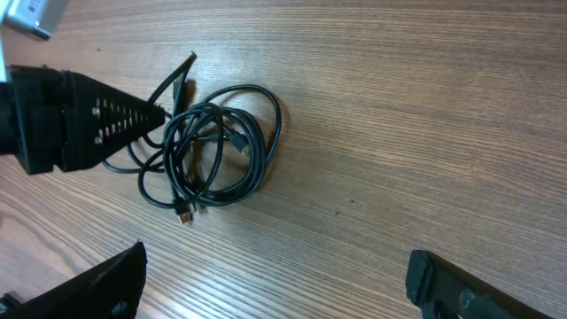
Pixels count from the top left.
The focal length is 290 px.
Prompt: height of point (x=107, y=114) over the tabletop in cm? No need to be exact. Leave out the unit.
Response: 14

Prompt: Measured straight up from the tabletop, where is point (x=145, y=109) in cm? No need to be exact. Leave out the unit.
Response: 11

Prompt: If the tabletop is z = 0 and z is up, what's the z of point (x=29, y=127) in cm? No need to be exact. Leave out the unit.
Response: 19

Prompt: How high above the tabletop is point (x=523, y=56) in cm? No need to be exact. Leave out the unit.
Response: 0

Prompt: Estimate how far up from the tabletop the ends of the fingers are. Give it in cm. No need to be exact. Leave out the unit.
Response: 20

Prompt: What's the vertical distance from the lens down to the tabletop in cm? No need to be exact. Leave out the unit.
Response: 29

